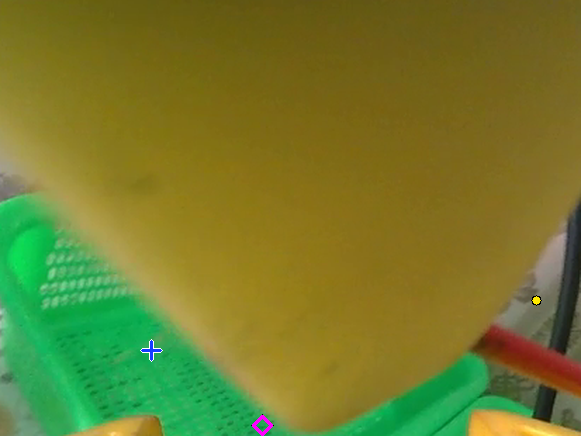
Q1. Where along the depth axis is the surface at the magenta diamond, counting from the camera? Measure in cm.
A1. Roughly 42.1 centimeters

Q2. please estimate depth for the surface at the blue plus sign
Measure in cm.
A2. Roughly 43.2 centimeters

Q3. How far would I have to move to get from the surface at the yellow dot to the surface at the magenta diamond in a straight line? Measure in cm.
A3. Roughly 27.2 centimeters

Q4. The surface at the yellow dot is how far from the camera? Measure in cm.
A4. Roughly 49.5 centimeters

